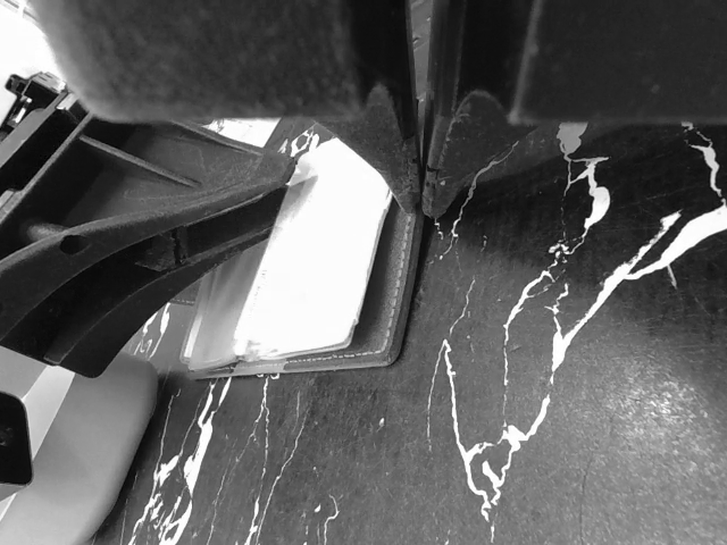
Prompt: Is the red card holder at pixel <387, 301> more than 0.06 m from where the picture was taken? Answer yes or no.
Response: Yes

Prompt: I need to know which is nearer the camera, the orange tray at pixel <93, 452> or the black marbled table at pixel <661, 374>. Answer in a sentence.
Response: The nearer one is the black marbled table.

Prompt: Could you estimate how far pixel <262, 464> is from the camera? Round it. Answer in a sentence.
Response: It's 0.16 m away.

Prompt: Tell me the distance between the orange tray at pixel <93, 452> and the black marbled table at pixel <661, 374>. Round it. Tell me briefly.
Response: Straight line: 0.25 m.

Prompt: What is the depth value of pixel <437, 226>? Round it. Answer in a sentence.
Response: The camera is 0.14 m from pixel <437, 226>.

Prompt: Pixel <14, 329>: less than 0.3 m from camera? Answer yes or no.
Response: Yes

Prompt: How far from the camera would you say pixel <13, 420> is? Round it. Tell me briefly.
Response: Close to 0.22 m.

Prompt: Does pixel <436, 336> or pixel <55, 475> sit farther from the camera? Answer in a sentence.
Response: Pixel <55, 475> is further.

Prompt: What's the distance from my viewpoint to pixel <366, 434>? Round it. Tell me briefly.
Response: Around 0.13 m.

